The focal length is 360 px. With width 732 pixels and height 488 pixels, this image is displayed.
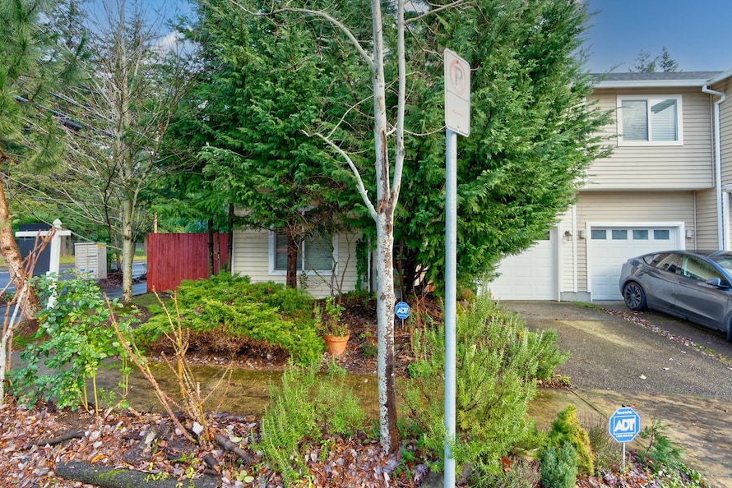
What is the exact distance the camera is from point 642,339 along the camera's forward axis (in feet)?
20.5

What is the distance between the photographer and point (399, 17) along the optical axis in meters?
2.71

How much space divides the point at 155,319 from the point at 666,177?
11356mm

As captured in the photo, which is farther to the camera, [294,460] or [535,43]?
[535,43]

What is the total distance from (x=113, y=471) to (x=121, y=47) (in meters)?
6.66

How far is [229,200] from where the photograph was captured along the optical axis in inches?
229

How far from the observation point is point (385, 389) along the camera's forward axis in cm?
263

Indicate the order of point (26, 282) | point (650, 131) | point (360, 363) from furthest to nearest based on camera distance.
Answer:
point (650, 131) → point (360, 363) → point (26, 282)

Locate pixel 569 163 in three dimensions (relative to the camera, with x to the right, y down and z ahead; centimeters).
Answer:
(287, -114, 517)

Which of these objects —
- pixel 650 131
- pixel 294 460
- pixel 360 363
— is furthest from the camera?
pixel 650 131

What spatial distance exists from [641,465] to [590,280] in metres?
7.72

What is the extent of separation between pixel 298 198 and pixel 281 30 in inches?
96.8

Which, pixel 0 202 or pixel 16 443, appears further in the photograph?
pixel 0 202

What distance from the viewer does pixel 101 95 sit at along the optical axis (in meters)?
6.13

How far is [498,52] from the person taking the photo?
4.66 meters

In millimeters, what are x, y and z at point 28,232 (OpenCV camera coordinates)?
(-6306, -210, 6403)

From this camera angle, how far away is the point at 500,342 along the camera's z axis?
3649mm

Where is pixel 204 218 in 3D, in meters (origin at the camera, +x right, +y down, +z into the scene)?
(-3.27, -0.51, 7.05)

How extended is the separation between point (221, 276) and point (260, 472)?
3.98m

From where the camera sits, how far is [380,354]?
2686mm

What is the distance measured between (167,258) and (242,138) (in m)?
4.95

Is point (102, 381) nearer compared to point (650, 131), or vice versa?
point (102, 381)

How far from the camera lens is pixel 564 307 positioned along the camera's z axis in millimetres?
8676
